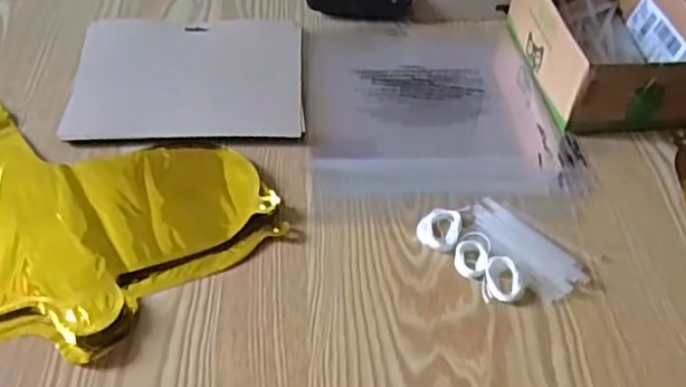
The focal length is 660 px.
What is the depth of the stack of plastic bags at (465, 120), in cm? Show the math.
Endpoints: (307, 139), (576, 139)
True size ≈ 24.3 cm
Size in pixels = 576 - 307 = 269 px
Distance from the camera = focal length · true size / size in pixels = 660 · 24.3 / 269 = 59.6 cm
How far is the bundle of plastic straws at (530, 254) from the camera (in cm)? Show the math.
Endpoints: (475, 204), (570, 292)
True size ≈ 9.3 cm
Size in pixels = √((570 - 475)² + (292 - 204)²) = 129 px
Distance from the camera = focal length · true size / size in pixels = 660 · 9.3 / 129 = 47.6 cm
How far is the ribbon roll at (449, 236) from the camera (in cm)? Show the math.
Endpoints: (416, 229), (461, 229)
True size ≈ 3.3 cm
Size in pixels = 461 - 416 = 45 px
Distance from the camera = focal length · true size / size in pixels = 660 · 3.3 / 45 = 48.4 cm
